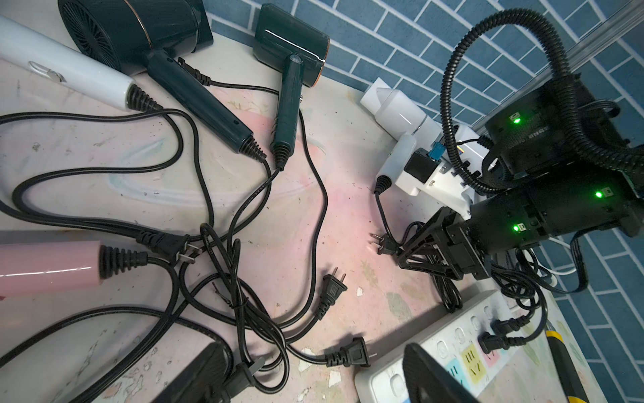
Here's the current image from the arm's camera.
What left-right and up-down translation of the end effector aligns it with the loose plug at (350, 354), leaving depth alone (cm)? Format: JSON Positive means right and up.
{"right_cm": 3.7, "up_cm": -13.7}

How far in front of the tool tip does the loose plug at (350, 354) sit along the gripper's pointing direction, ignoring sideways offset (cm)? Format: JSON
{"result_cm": 8.6}

